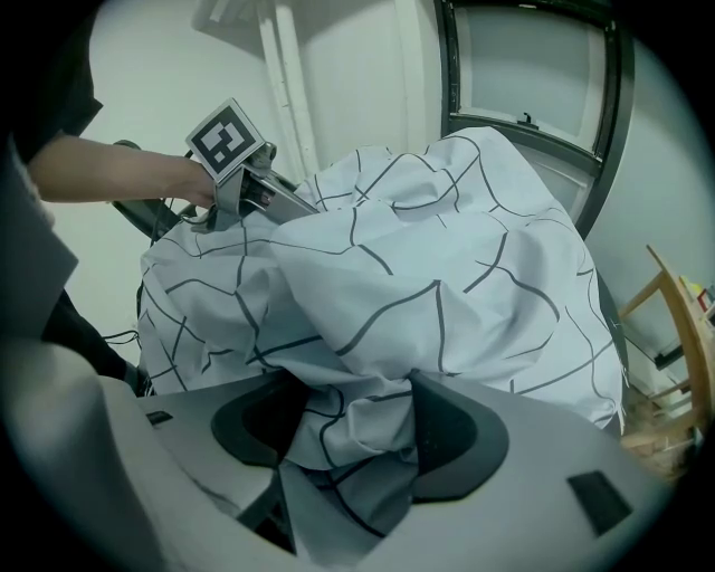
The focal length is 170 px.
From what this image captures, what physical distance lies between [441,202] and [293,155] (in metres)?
1.201

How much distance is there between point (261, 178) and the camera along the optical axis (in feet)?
0.496

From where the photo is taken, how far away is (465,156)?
5.00 inches

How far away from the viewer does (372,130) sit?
0.711 m

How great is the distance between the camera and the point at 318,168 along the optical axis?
931mm

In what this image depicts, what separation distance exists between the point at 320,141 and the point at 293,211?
112.7cm

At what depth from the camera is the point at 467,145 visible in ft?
0.398

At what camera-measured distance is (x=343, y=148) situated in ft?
2.828

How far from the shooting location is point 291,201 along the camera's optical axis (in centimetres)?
16.8

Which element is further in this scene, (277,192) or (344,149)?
(344,149)

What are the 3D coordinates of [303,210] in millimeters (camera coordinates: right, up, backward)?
(-61, 83, -175)

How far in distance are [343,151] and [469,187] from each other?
1050 mm

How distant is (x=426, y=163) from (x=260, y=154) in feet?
0.590

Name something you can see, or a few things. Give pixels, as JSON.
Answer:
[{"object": "wooden chair", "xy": [683, 336]}]

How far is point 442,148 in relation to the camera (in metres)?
0.138

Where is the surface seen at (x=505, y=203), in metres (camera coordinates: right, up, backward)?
(0.160, 0.087, -0.137)
